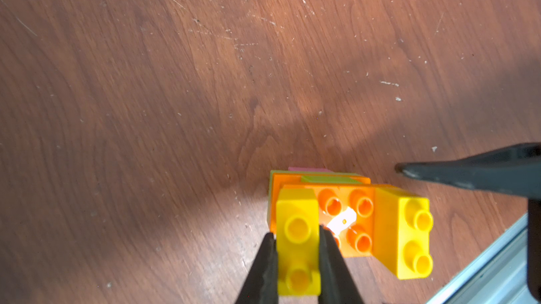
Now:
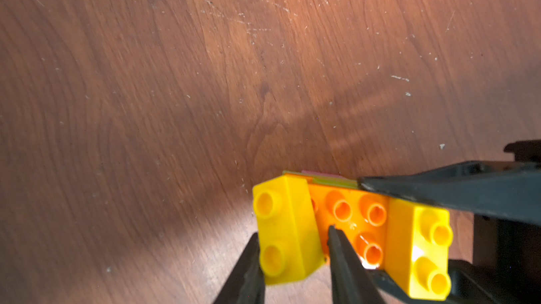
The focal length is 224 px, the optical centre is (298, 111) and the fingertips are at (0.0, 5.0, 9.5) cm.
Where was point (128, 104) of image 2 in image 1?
[121, 126]
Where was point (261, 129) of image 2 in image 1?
[252, 142]
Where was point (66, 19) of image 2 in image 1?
[58, 47]
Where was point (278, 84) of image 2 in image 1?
[268, 97]
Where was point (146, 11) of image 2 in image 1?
[135, 34]
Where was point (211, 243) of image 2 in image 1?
[206, 255]
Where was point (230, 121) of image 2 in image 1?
[221, 136]
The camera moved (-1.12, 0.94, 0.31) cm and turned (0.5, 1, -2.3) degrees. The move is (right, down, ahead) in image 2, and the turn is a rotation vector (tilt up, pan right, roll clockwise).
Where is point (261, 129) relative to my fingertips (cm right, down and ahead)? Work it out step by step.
In image 1: (252, 142)
Lens distortion: small
With the camera's turn undone = (252, 142) rotated by (-0.5, -1, 2.3) degrees = (247, 142)
Parallax in x = 247 - 261 = -14 px
Pixels from centre = 247 - 298 = -51 px
Depth = (focal length * move right - pixels from centre * move ahead) / parallax = (224 * (-1.12) - (-51) * 0.31) / (-14) = (-250.88 - (-15.81)) / (-14) = -235.07 / (-14) = 16.8 cm
Right of the camera ~ -2.8 cm
Down from the camera ~ 1.2 cm
Offset = (right, down, depth) - fingertips = (-2.8, 1.2, 16.8) - (0.0, 5.0, 9.5) = (-2.8, -3.8, 7.3) cm
Would closing now pinch that exact spot? no
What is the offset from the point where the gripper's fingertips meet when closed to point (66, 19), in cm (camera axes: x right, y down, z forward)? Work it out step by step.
In image 1: (58, 47)
Lens distortion: small, but non-square pixels can throw off triangulation
Depth ~ 13.6 cm
Right of the camera ~ -14.2 cm
Down from the camera ~ -5.2 cm
Offset = (right, down, depth) - fingertips = (-14.2, -5.2, 13.6) - (0.0, 5.0, 9.5) = (-14.2, -10.2, 4.1) cm
Would closing now pinch that exact spot? no
